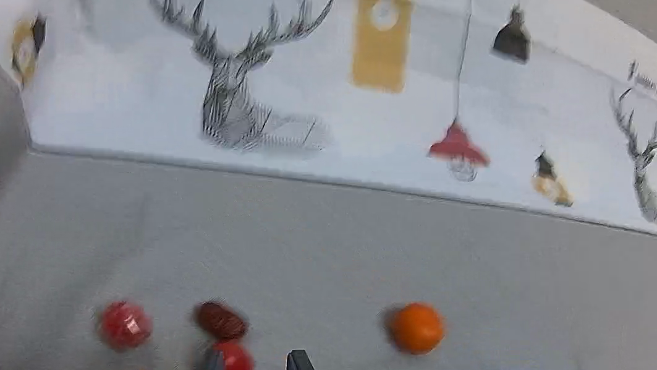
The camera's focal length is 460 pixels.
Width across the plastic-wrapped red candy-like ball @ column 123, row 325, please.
Around 1.2 inches.
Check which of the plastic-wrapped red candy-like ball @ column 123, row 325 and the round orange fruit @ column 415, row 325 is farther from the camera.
The round orange fruit.
